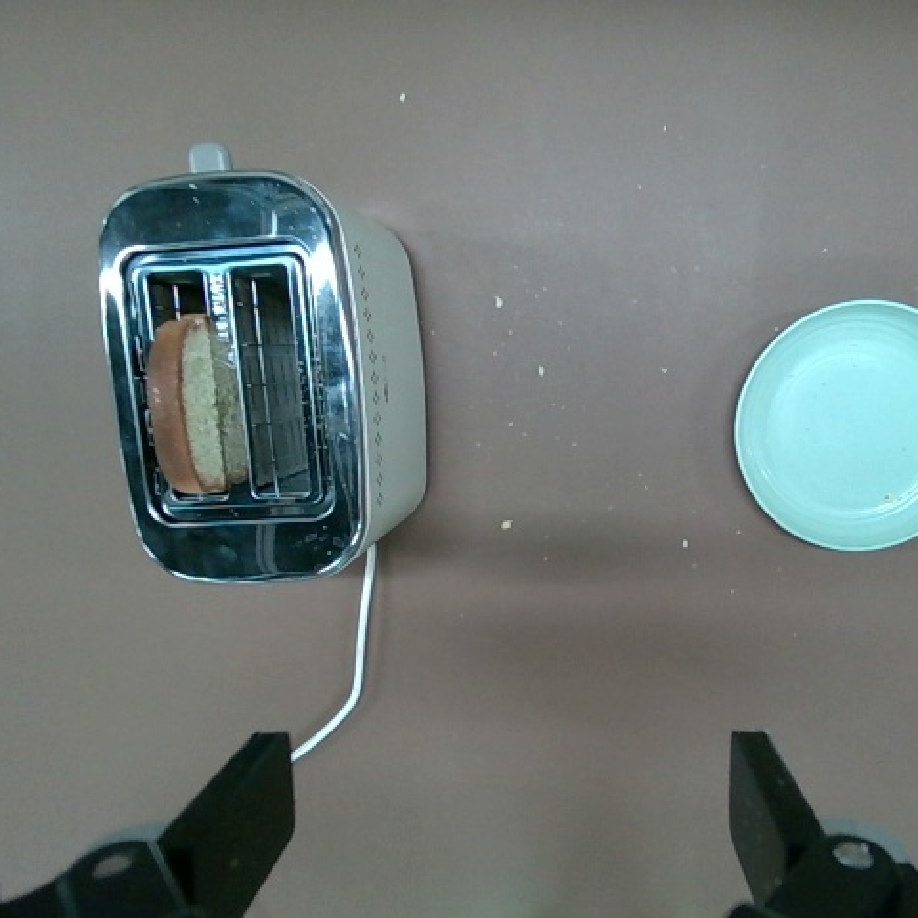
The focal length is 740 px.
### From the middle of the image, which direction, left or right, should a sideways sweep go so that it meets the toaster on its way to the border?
left

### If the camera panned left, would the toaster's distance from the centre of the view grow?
no

